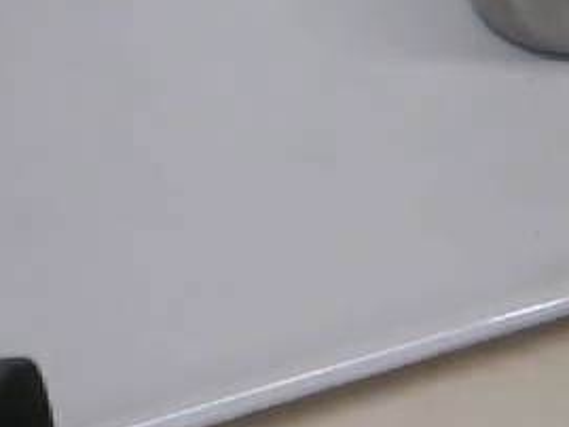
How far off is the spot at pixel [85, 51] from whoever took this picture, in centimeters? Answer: About 31.9 cm.
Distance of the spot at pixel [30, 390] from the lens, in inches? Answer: About 4.6 in.
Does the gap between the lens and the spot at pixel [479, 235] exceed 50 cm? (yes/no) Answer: No.
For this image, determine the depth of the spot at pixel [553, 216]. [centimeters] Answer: About 24.0 cm.
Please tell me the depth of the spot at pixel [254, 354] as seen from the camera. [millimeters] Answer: About 238 mm.
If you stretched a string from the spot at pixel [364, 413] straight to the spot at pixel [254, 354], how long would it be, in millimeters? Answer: About 29 mm.
